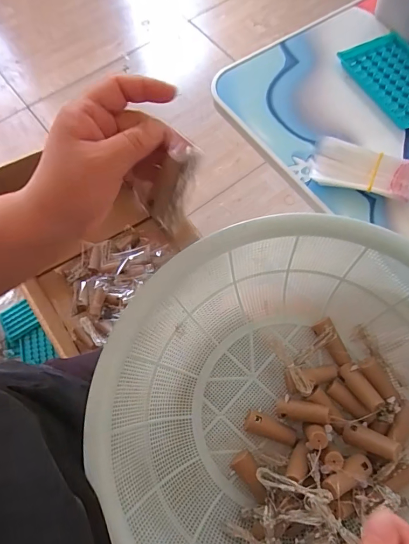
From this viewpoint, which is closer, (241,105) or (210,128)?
(241,105)

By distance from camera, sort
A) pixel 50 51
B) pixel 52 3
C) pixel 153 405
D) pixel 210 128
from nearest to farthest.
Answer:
pixel 153 405 → pixel 210 128 → pixel 50 51 → pixel 52 3

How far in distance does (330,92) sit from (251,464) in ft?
1.364

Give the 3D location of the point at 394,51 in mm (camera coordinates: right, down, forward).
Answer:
(231, -266, 455)

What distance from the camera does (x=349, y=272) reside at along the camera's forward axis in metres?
0.347

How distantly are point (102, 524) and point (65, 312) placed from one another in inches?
21.26

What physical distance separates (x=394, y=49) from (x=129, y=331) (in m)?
0.459

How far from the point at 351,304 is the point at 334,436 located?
13.4 centimetres

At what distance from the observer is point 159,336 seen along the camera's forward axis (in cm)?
33.0

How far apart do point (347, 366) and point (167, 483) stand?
20.2 centimetres

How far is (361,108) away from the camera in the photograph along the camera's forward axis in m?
0.426

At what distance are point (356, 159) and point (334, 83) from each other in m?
0.133

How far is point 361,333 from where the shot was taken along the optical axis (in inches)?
14.82

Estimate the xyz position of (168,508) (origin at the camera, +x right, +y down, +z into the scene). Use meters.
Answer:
(-0.030, 0.203, 0.310)

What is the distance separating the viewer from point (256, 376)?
37.9 centimetres

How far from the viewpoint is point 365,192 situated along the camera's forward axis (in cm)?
37.0

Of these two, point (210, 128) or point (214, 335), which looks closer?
point (214, 335)

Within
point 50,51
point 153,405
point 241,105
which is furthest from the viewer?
point 50,51

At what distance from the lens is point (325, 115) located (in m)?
0.432

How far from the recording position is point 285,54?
1.520ft

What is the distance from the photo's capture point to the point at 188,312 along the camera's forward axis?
1.149 feet

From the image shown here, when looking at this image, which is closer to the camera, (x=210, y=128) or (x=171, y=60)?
(x=210, y=128)

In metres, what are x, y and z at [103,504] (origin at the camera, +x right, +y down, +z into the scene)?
(-0.071, 0.165, 0.259)
